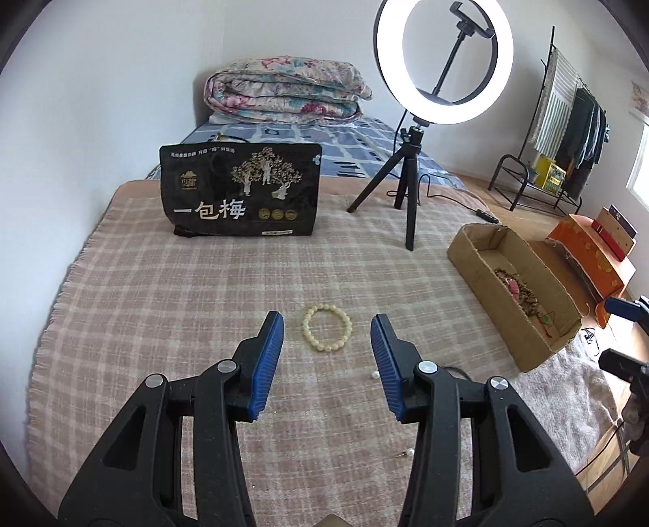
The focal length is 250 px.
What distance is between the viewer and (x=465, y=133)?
161.8 cm

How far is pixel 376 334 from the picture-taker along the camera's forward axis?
10.8cm

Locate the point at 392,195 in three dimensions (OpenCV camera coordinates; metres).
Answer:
(0.154, -0.140, 0.549)

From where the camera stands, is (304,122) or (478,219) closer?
(478,219)

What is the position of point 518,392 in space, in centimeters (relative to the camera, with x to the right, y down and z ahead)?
(25.8, 18.2, 22.0)

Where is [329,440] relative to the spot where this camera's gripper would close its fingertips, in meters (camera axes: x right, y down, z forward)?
(0.005, 0.134, 0.054)

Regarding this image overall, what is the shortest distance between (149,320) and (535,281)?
2.054 feet

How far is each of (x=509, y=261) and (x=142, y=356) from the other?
625mm

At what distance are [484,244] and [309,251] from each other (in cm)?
34.3

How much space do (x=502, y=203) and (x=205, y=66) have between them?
85.47 inches

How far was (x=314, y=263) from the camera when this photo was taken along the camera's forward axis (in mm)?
352

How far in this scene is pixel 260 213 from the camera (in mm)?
354

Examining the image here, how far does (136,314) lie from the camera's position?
0.778 ft

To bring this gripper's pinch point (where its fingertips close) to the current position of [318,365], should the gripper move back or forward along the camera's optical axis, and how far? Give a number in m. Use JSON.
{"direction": "forward", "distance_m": 0.112}

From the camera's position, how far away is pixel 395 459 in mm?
171

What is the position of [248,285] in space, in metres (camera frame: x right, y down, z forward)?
(-0.096, 0.038, 0.304)

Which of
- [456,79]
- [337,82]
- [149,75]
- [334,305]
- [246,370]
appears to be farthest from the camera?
[456,79]

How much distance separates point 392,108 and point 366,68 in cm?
34.3

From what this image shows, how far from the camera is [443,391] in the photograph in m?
0.06

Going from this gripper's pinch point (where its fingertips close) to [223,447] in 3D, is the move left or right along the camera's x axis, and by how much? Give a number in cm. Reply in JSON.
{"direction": "left", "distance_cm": 2.5}

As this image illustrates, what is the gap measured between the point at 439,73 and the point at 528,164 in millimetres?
1077

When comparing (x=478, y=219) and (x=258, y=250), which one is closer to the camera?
(x=258, y=250)

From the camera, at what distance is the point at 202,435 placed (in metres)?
0.05

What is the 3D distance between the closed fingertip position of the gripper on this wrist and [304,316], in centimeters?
16.0

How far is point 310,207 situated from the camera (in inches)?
14.17

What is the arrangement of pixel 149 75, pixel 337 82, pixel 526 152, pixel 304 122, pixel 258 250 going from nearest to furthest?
pixel 258 250 → pixel 149 75 → pixel 337 82 → pixel 304 122 → pixel 526 152

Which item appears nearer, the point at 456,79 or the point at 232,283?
the point at 232,283
